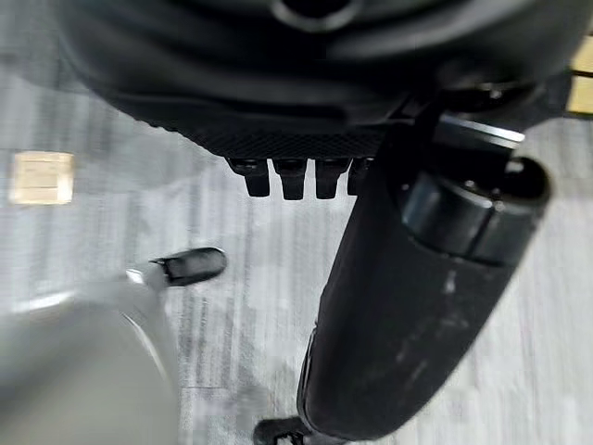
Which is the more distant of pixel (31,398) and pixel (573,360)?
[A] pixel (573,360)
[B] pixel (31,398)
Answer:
A
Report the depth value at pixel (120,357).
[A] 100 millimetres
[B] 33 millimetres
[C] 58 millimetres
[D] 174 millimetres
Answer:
D
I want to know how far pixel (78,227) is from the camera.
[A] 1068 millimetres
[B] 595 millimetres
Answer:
B
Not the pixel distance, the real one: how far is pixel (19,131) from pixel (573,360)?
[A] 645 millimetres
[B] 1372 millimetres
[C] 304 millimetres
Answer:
B
